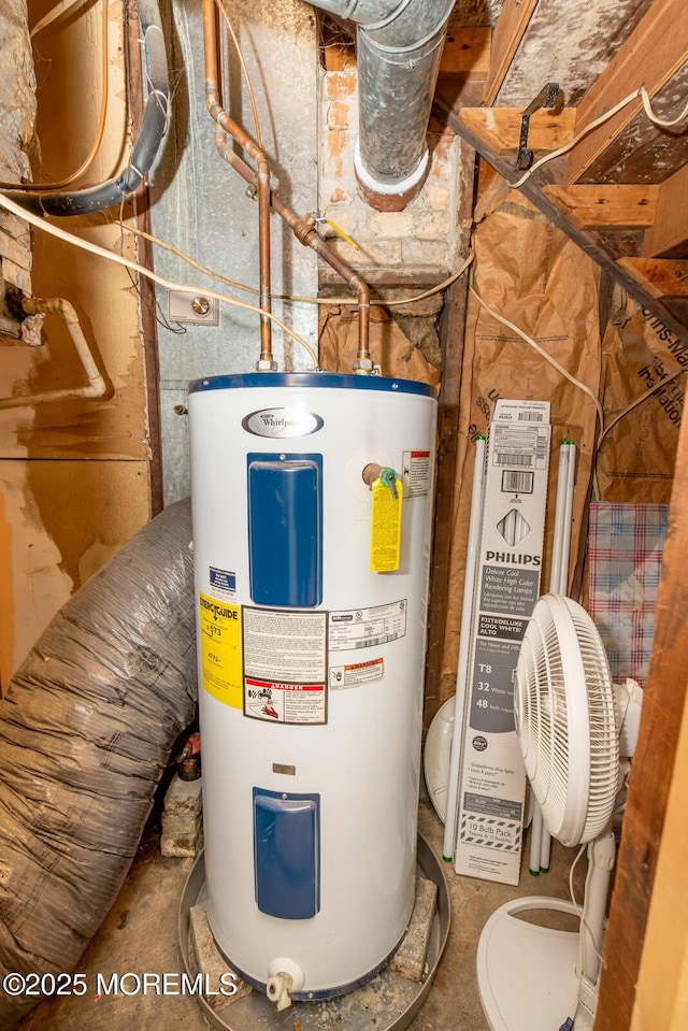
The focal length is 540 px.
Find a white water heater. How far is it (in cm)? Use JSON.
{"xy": [310, 664], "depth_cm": 93.3}
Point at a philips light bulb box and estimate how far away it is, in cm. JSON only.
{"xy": [501, 641], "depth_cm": 141.6}
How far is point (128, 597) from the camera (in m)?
1.160
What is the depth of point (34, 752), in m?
1.072
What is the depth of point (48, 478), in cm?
144.4
